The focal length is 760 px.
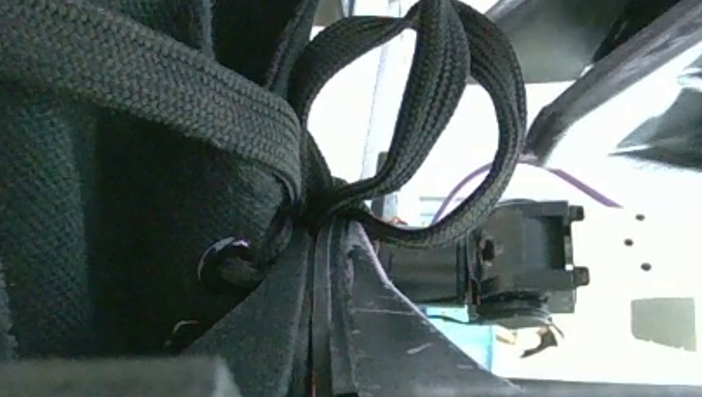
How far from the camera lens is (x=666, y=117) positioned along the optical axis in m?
0.176

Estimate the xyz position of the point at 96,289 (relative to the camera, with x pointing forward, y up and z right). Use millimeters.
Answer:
(121, -15, -41)

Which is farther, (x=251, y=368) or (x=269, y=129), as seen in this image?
(x=269, y=129)

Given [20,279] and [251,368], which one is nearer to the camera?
[251,368]

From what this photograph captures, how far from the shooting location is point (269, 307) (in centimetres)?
10.3

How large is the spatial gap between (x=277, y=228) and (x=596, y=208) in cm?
43.5

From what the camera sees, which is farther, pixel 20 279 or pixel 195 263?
pixel 195 263

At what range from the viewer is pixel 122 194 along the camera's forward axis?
0.120 meters

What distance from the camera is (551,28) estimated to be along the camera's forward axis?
19.1 centimetres

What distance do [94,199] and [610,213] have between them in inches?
18.41

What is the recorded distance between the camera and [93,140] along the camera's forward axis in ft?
0.364

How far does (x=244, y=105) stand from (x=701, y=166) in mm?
130

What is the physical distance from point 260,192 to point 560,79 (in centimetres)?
11.1

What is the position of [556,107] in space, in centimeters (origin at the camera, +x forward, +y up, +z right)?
(15.6, 1.9, 4.2)

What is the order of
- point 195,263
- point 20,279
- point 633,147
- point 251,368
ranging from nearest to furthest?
1. point 251,368
2. point 20,279
3. point 195,263
4. point 633,147

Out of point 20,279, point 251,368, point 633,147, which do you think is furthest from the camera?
point 633,147

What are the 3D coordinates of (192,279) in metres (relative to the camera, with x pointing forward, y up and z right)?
(0.135, -0.014, -0.028)

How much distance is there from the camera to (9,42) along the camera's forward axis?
84mm

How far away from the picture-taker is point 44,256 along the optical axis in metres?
0.109

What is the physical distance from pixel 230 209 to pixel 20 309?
0.123ft

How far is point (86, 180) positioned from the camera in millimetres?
112

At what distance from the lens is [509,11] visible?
0.175 metres

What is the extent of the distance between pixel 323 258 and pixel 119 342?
3.8cm
